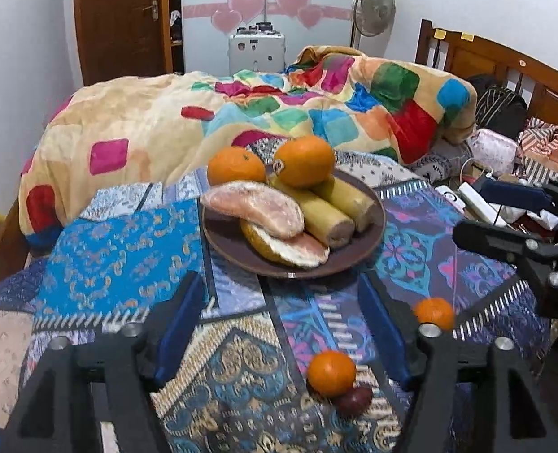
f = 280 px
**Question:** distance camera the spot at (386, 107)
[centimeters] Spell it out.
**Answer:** Sixty-nine centimetres.

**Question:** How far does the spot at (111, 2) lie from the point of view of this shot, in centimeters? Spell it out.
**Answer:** One hundred forty-five centimetres.

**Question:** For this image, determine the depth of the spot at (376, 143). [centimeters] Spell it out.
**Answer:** Fifty-nine centimetres.

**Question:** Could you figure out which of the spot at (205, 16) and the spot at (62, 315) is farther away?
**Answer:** The spot at (205, 16).

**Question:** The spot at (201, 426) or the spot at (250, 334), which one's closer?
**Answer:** The spot at (201, 426).

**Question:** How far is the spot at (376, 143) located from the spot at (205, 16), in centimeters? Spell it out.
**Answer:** One hundred seventy-four centimetres.

